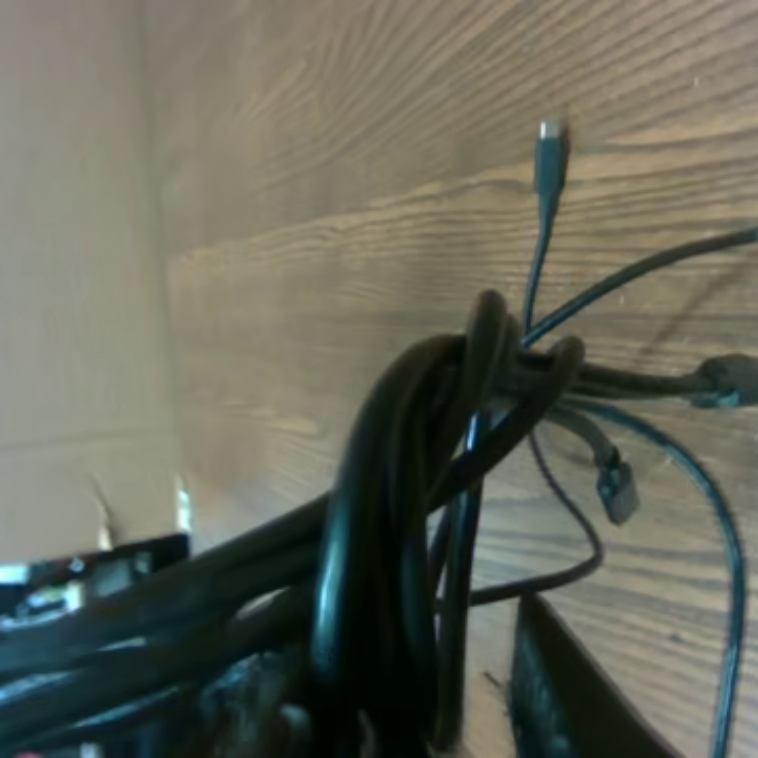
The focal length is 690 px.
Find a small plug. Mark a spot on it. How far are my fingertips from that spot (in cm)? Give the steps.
Where the fingertips would meet: pixel (444, 626), depth ≈ 9.5 cm
Small plug: pixel (615, 485), depth ≈ 30.0 cm
Ahead = object depth - fingertip depth = 30.0 - 9.5 = 20.5 cm
Right of the fingertips ≈ 7.5 cm
Down from the fingertips ≈ 1.3 cm
Straight-line distance = √(ahead² + right² + down²) = √(20.5² + 7.5² + 1.3²) = 21.9 cm
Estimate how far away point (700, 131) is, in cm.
25.2
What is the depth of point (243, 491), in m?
0.74
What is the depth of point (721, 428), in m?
0.26
